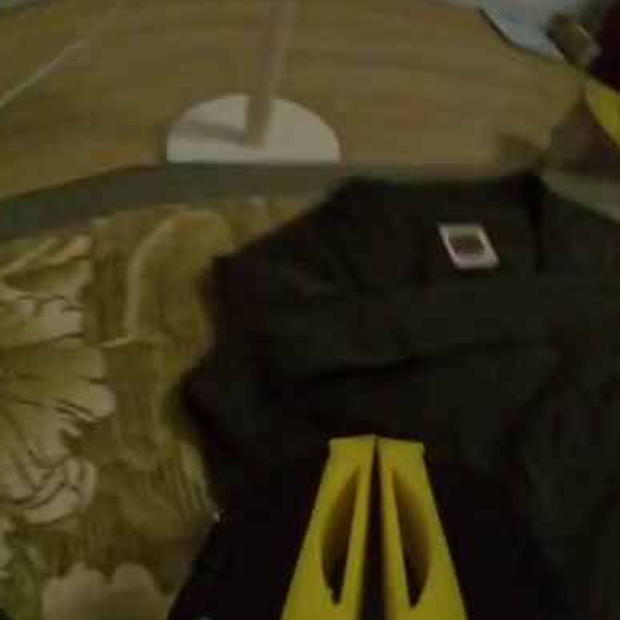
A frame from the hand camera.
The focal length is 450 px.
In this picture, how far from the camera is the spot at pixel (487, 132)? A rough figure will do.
About 138 centimeters.
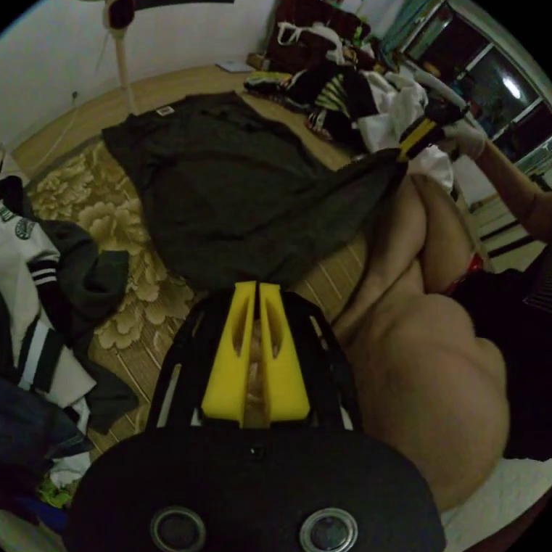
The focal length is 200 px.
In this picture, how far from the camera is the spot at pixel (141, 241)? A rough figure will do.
About 36 centimeters.
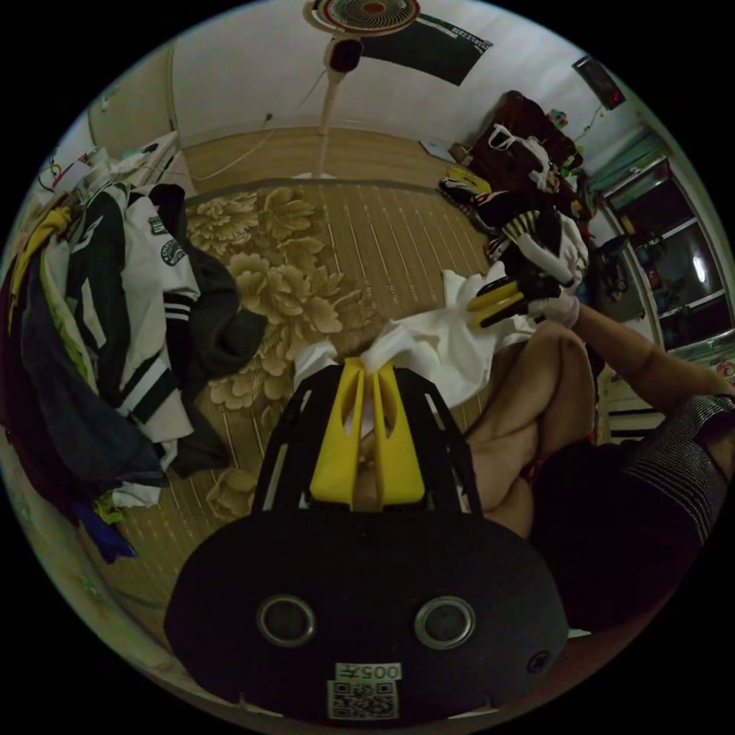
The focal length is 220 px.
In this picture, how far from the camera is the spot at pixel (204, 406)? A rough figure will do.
About 34 centimeters.
